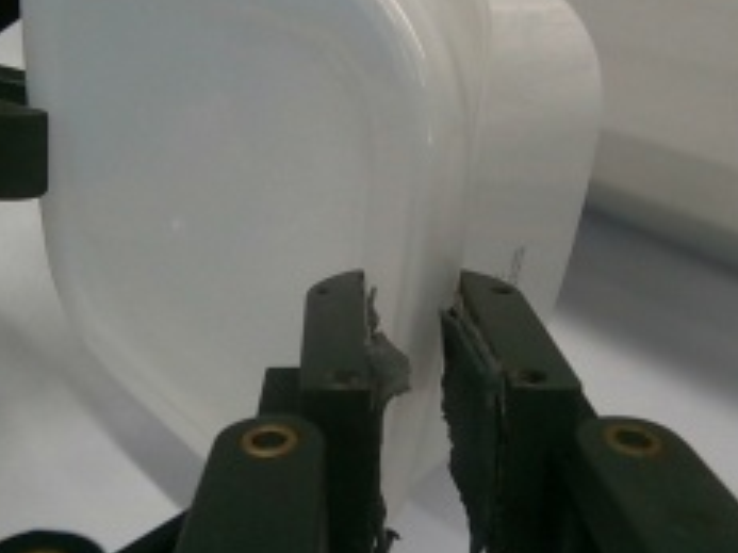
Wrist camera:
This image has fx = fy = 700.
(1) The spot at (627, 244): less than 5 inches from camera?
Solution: no
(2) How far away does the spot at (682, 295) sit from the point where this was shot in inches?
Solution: 8.5
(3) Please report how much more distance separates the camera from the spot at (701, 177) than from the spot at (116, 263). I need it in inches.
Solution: 1.7
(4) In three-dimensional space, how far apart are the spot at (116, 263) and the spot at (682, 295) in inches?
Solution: 6.5
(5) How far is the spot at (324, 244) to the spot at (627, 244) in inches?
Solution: 5.7
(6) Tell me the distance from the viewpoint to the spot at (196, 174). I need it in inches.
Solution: 5.8
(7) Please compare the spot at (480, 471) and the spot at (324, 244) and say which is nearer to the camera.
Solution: spot at (480, 471)
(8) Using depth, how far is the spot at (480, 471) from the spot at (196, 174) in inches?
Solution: 3.7
